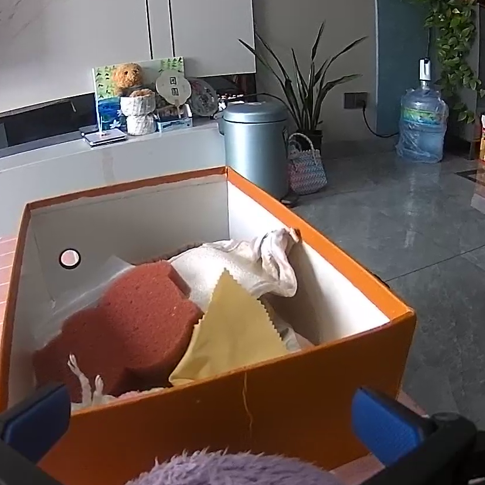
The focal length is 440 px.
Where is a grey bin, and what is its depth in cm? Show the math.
Location: (250, 128)
Endpoints: (225, 150), (285, 149)
Size in pixels = sqrt((285 - 225)**2 + (150 - 149)**2) = 60 px
Physical size ~ 22.2 cm
Distance from the camera = focal length * physical size / size in pixels = 440 * 22.2 / 60 = 162.8 cm
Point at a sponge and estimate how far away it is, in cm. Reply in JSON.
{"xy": [130, 339], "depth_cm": 24.8}
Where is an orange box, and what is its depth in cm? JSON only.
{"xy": [286, 406], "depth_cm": 20.2}
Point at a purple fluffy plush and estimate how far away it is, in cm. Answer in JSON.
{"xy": [205, 474], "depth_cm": 12.5}
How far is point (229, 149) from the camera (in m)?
1.576
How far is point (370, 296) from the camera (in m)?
0.243
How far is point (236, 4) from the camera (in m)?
1.648
